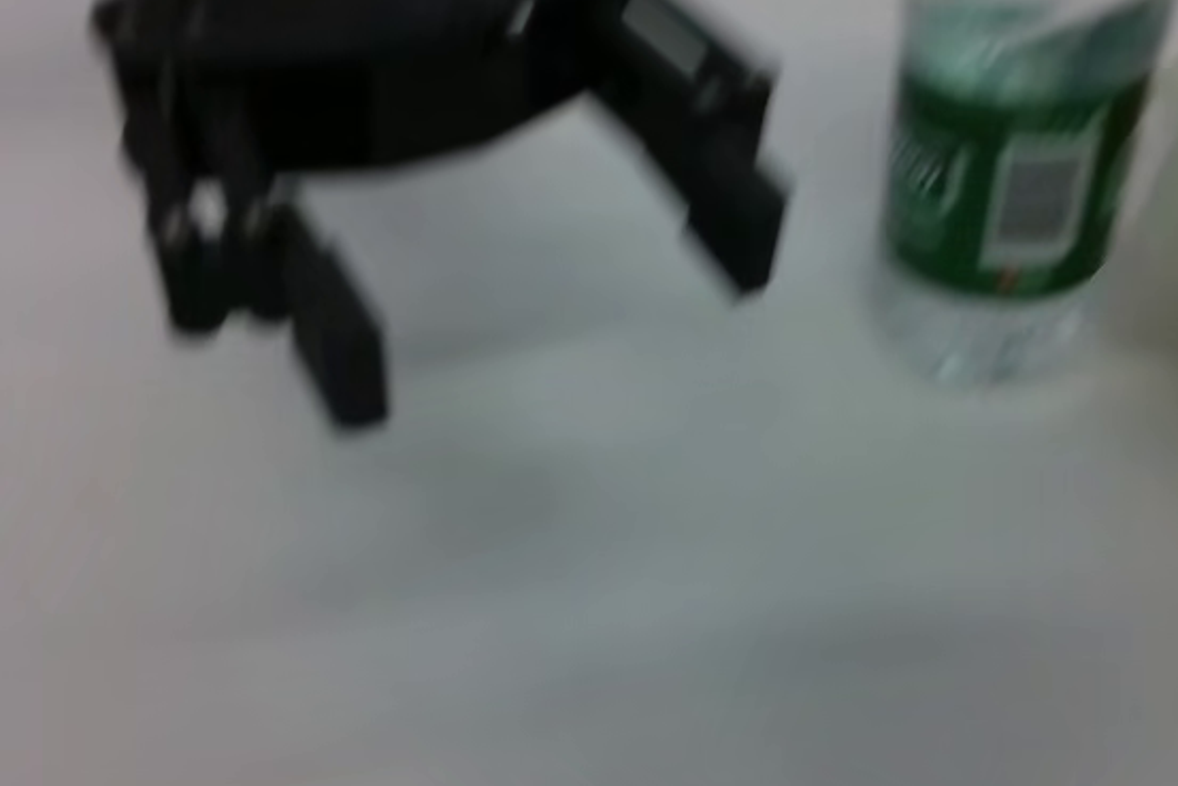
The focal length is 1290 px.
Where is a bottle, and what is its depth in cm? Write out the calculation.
Pixel: (1034, 33)
Opposite edges: (892, 140), (1130, 164)
Span in pixels = √((1130 − 892)² + (164 − 140)²) = 239 px
Actual span ≈ 5.5 cm
Distance = focal length × actual span / span in pixels = 1290 × 5.5 / 239 = 29.7 cm
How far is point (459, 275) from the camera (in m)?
0.385
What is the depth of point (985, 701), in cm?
27.2
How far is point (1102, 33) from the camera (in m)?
0.276
